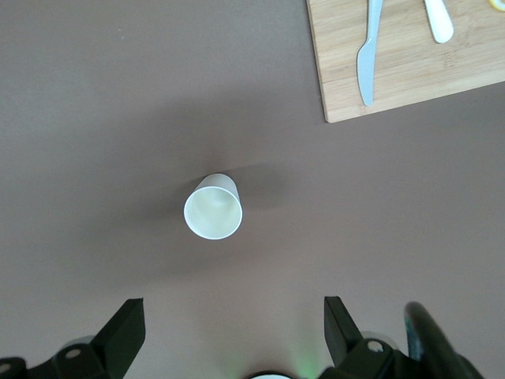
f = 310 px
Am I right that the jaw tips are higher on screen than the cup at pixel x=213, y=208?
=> No
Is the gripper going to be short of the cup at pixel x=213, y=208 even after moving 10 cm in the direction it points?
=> Yes
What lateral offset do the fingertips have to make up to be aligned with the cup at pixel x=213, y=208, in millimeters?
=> Left 48 mm
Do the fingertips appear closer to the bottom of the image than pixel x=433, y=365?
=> No
